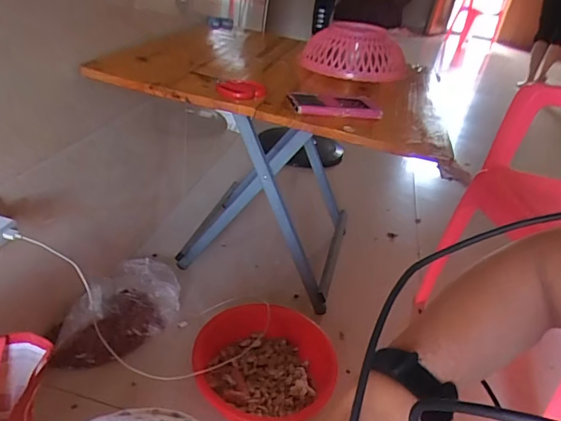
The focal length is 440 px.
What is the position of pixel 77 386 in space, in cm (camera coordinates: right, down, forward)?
(-39.8, 34.5, 86.2)

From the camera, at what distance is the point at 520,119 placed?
100.4 cm

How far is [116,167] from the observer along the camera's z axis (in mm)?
1172

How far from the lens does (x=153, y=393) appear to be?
2.931 feet

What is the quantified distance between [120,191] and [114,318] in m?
0.438

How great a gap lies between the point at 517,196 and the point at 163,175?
993 mm

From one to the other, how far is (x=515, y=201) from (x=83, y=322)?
102.7 centimetres

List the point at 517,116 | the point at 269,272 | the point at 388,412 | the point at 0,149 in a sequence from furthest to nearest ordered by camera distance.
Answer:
the point at 269,272 > the point at 517,116 > the point at 0,149 > the point at 388,412

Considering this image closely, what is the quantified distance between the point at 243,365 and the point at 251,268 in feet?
1.608

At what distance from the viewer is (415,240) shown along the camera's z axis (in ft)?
5.243

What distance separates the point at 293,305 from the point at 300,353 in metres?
0.232

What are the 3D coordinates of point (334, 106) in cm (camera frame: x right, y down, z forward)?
(9.6, -18.5, 78.6)

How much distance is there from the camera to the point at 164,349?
0.957m

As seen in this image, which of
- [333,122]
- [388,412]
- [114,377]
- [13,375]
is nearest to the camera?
[388,412]

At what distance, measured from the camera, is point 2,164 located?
690 mm

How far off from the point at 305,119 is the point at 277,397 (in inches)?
20.70

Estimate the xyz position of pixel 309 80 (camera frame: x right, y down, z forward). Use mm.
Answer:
(69, -304, 1033)

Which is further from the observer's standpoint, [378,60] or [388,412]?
[378,60]

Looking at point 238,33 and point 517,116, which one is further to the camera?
point 238,33

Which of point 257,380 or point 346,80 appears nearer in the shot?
point 257,380

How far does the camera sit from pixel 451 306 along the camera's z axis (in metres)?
0.349

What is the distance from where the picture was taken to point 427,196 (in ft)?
6.575

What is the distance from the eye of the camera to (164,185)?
1.418 metres
